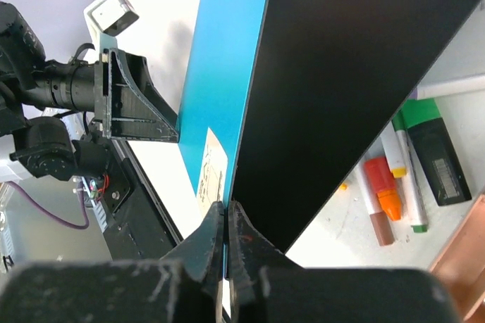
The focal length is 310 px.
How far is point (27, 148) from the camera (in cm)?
43.0
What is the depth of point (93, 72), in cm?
35.8
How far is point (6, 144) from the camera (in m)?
0.42
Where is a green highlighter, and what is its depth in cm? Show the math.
Position in the image: (423, 119)
Opposite edges: (415, 100), (455, 203)
Apparent size = √((455 - 415)² + (203 - 100)²) = 110 px
Actual size ≈ 9.4 cm
Depth = focal length × actual size / apparent size = 310 × 9.4 / 110 = 26.5 cm
